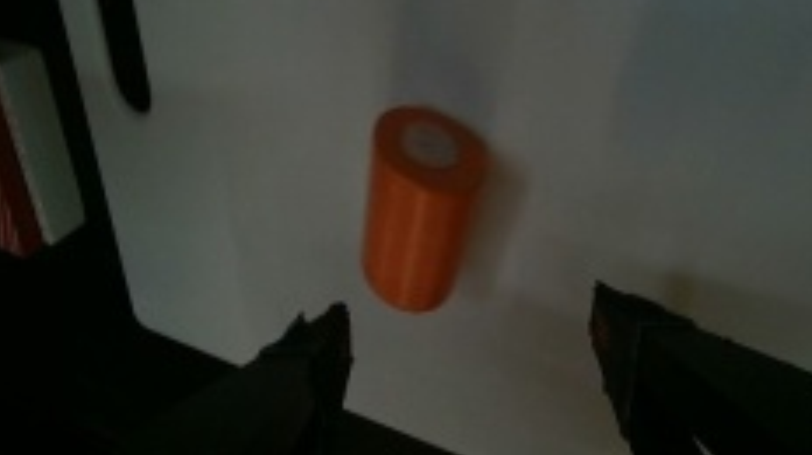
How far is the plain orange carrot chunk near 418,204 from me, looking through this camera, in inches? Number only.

6.7

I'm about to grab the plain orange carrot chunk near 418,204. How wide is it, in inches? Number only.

1.3

